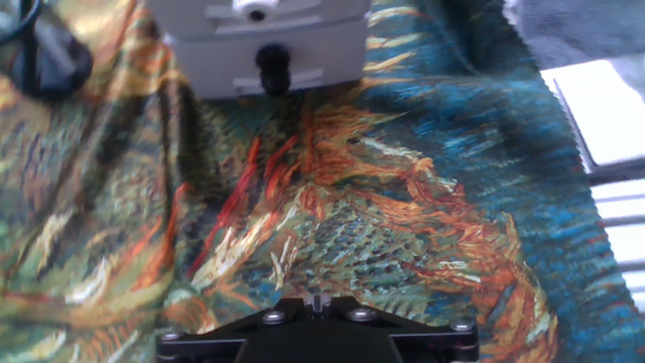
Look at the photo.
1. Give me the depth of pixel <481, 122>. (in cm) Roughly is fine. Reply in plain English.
Depth: 42 cm.
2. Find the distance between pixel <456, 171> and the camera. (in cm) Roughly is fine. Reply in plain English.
I'd estimate 42 cm.
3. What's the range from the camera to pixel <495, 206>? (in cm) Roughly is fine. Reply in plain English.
About 40 cm.
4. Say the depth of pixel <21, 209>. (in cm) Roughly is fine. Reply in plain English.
Around 40 cm.
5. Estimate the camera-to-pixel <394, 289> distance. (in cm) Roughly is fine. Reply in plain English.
Close to 38 cm.
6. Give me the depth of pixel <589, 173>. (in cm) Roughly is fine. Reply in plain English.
The camera is 40 cm from pixel <589, 173>.
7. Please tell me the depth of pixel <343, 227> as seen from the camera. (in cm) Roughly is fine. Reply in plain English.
Roughly 39 cm from the viewpoint.
